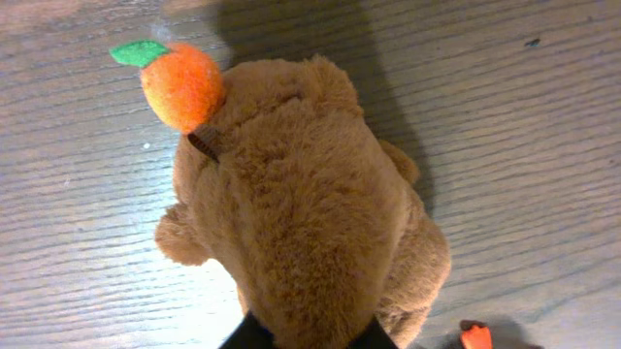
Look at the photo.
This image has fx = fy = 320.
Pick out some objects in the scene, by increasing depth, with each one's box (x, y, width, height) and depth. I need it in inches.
1. brown plush toy: [155, 57, 294, 291], 2.9 in
2. small orange object: [111, 41, 113, 93], 3.2 in

